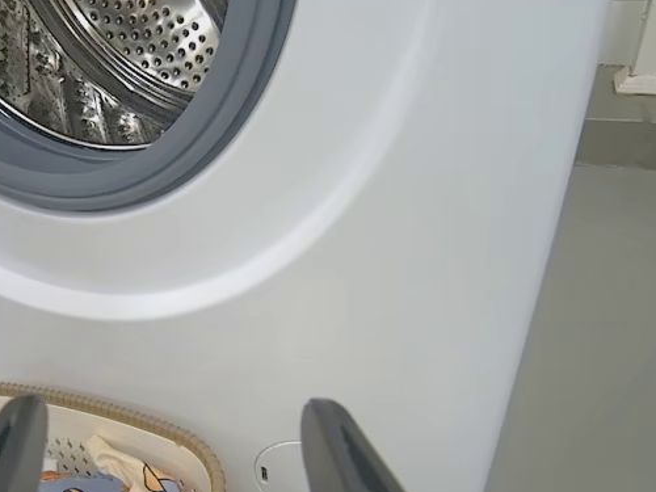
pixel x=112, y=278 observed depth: 444 millimetres.
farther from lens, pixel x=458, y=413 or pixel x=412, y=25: Pixel x=458, y=413.
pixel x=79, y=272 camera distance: 449 millimetres.
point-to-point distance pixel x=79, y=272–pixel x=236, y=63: 203 millimetres.
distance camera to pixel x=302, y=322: 403 millimetres.
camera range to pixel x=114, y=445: 482 millimetres.
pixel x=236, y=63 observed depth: 339 millimetres.
